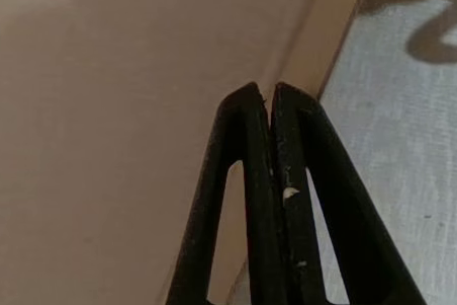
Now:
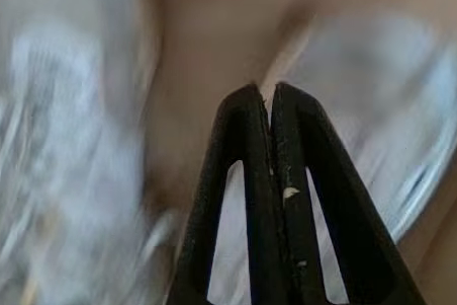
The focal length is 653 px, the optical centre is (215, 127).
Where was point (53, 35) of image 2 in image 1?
out of view
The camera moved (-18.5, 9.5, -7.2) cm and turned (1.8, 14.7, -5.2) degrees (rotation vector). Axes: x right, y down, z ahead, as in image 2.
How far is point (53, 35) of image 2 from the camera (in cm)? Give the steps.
Same point in image 1: out of view, so can't triangulate
Depth ≈ 35.6 cm
